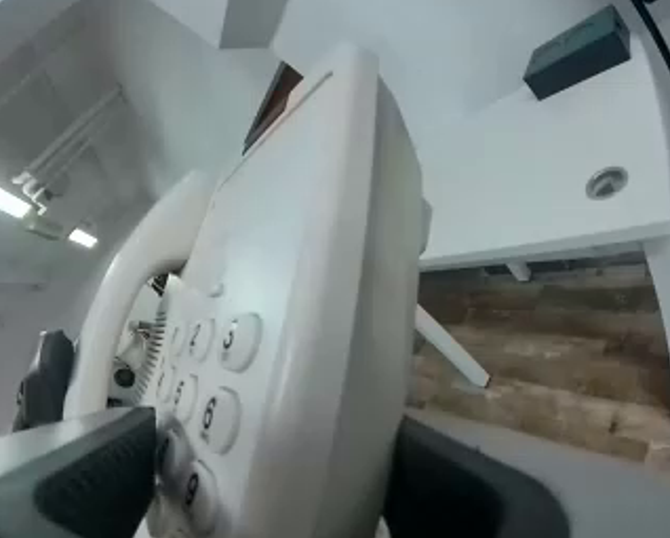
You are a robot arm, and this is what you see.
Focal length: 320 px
> Would you say the telephone @ (283, 355) sits under 3 centimetres away from the camera?
No.
> Hey, which is nearer the camera, pixel (506, 30) or pixel (319, 467)?
Pixel (319, 467).
> How far off is pixel (350, 473) from whoever took this picture?
7.6 centimetres.
> Depth of pixel (529, 161) from the viewer?
58.2 centimetres.
> Estimate how far from the lens pixel (414, 26) is.
96.2 centimetres.
> Estimate how far from the lens pixel (234, 460) is.
7.0 centimetres.
> how far away is pixel (95, 117) from the camera in this shot
220.1 centimetres.
> From pixel (350, 473), how far is the telephone @ (283, 355)?
3.6 centimetres.
